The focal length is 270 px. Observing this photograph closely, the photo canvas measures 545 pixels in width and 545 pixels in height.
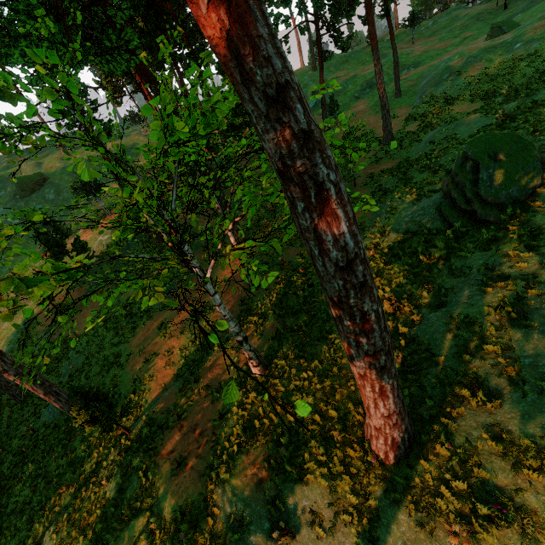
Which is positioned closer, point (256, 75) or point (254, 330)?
point (256, 75)

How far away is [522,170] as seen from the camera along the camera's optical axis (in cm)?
1011

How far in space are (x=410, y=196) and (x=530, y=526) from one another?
1429 cm

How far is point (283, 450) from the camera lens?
8383 mm

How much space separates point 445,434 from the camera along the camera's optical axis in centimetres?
669

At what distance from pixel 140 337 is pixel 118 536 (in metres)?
11.2

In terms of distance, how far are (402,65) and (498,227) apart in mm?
44190

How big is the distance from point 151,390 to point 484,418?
1498cm

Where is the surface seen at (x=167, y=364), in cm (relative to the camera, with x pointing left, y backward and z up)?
(621, -1608, -545)

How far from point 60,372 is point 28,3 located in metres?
22.4

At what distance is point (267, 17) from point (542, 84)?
23541 millimetres

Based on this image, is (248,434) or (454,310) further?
(248,434)

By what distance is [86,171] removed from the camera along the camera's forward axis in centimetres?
437

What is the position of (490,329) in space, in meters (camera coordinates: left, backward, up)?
(-6.06, -7.59, -1.58)

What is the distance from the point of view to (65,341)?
25.3 meters

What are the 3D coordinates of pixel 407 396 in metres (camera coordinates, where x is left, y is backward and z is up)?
(-3.90, -7.88, -3.58)

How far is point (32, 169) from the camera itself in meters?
58.1

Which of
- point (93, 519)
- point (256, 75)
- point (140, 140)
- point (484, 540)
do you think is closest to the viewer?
point (256, 75)

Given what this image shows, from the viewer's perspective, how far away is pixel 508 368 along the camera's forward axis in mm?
6688

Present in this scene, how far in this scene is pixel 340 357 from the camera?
1032 centimetres

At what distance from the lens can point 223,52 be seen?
8.71 ft

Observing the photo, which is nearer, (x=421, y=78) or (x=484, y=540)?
(x=484, y=540)

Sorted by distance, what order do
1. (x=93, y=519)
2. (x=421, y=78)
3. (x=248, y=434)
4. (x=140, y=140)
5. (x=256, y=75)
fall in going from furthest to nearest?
(x=140, y=140) > (x=421, y=78) > (x=93, y=519) > (x=248, y=434) > (x=256, y=75)
